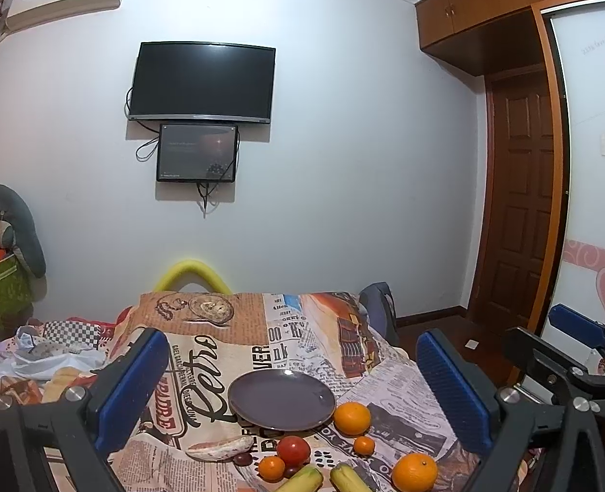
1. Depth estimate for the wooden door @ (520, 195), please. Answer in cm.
169.8 centimetres
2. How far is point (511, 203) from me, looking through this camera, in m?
1.776 metres
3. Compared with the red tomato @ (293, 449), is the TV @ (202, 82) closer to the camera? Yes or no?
no
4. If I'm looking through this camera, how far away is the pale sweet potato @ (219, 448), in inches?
13.4 inches
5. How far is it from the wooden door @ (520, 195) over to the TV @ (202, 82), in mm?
2150 millimetres
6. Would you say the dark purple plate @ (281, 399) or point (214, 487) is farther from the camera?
the dark purple plate @ (281, 399)
